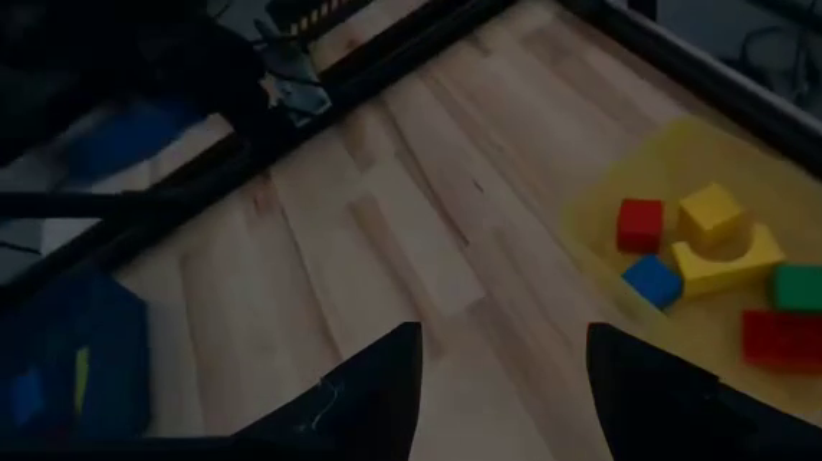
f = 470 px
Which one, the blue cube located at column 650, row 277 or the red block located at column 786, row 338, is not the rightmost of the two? the blue cube
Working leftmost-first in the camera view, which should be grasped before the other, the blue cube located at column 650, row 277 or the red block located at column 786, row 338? the blue cube
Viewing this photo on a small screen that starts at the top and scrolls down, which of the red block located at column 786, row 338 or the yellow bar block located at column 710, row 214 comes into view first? the yellow bar block
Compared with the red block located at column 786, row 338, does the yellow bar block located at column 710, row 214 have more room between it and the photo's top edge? no
